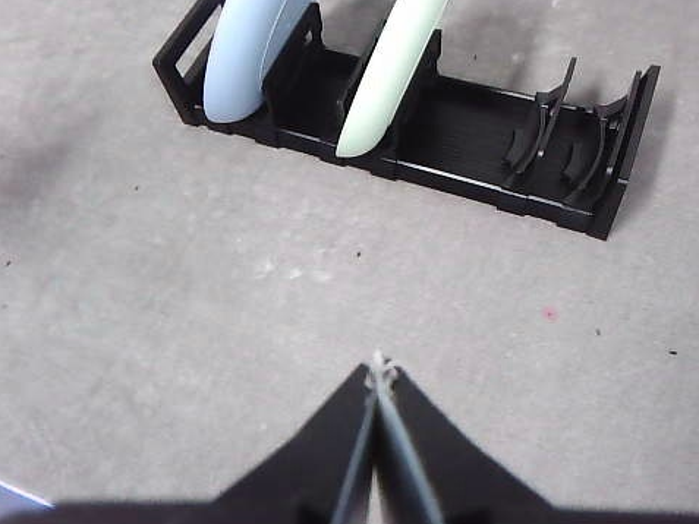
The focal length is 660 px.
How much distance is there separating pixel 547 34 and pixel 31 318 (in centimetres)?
53.0

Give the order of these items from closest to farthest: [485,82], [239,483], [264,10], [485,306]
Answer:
1. [239,483]
2. [264,10]
3. [485,306]
4. [485,82]

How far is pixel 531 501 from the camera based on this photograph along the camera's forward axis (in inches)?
3.25

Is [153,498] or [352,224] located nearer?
[153,498]

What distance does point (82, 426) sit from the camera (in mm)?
505

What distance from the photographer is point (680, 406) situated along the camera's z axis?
1.493 ft

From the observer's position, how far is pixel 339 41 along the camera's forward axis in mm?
664

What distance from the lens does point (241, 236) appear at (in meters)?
0.567

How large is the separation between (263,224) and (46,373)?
20.4 centimetres

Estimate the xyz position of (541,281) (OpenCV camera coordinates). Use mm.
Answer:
(151, 16, 513)

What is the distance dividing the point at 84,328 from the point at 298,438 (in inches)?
19.30

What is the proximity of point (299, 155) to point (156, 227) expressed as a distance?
5.52 inches

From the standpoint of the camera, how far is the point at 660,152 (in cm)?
55.5

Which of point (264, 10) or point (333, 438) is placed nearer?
point (333, 438)

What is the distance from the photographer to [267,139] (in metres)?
0.603

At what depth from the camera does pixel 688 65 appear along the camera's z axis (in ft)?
1.951

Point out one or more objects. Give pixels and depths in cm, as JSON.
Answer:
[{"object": "table", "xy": [123, 312], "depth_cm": 54.6}]

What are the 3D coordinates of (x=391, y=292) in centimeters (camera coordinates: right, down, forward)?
(3.4, 2.4, 52.5)
